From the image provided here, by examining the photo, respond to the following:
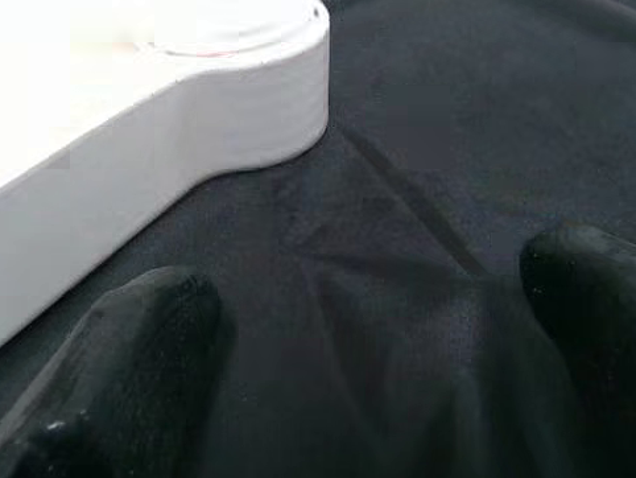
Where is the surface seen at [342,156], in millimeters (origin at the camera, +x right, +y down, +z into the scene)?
(6, -22, 141)

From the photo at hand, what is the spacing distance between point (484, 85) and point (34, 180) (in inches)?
5.34

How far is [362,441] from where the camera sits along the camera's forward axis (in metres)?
0.09

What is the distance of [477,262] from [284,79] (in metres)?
0.06

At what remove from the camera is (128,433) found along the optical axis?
0.07 metres

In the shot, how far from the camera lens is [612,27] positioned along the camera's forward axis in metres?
0.19

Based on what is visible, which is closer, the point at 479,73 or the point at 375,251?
the point at 375,251

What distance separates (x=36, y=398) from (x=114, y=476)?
0.50 inches

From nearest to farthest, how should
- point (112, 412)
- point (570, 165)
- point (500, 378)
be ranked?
point (112, 412)
point (500, 378)
point (570, 165)

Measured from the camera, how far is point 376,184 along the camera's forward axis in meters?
0.13

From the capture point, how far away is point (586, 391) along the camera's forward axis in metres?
0.08

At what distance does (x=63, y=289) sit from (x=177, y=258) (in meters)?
0.03

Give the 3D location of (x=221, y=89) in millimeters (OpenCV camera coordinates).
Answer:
(-22, -35, 122)

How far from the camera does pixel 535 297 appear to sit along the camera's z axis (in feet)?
0.30

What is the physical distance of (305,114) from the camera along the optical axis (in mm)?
139

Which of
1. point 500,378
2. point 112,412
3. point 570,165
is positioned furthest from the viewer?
point 570,165

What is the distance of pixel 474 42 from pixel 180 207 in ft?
0.42

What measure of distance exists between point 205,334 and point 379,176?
0.06 metres

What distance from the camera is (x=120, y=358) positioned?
68mm

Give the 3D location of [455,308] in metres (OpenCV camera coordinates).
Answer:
(0.027, 0.014, 0.104)

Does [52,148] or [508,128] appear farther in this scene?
[508,128]

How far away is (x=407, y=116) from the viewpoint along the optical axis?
0.484ft
